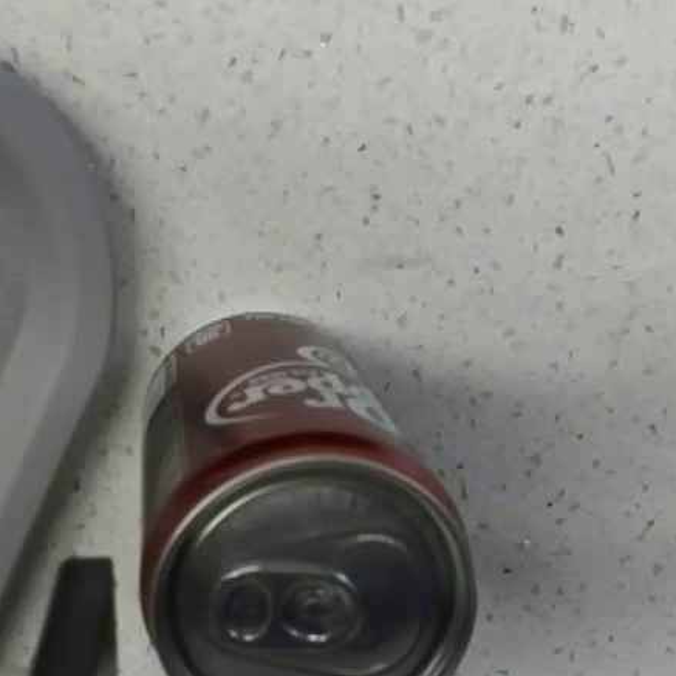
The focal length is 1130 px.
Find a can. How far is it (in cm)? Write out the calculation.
Position in the image: (310, 594)
Endpoints: (143, 531), (464, 531)
Apparent size = 464 - 143 = 321 px
Physical size ≈ 5.3 cm
Distance from the camera = focal length × physical size / apparent size = 1130 × 5.3 / 321 = 18.7 cm
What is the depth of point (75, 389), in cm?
25.9
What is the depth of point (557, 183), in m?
0.268
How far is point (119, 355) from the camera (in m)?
0.275
